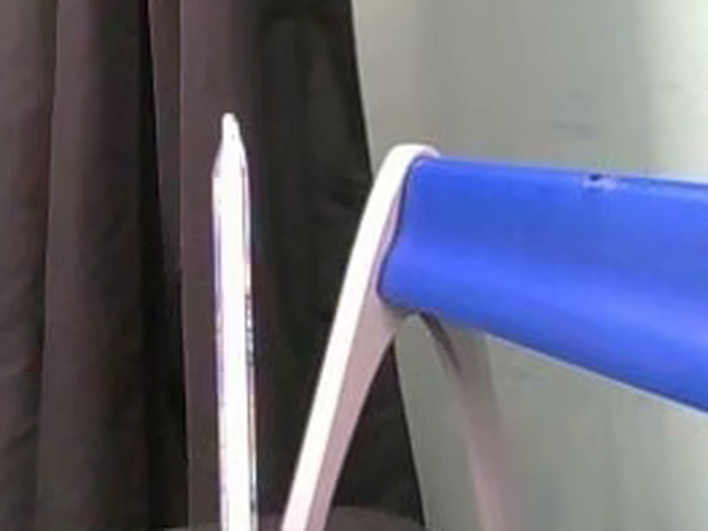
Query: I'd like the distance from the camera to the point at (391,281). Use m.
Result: about 0.506 metres
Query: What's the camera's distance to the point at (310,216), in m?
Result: about 1.032 metres
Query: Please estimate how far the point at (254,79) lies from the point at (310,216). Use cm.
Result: about 16.1 centimetres
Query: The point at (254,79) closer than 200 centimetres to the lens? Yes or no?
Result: yes
